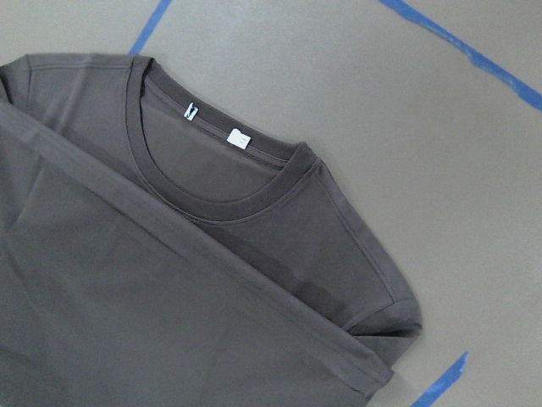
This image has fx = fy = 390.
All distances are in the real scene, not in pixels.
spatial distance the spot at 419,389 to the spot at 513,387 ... 7 cm.
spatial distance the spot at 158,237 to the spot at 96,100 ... 15 cm.
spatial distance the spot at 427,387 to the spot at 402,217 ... 14 cm.
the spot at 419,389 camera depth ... 32 cm.
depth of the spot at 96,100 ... 39 cm.
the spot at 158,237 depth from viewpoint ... 37 cm.
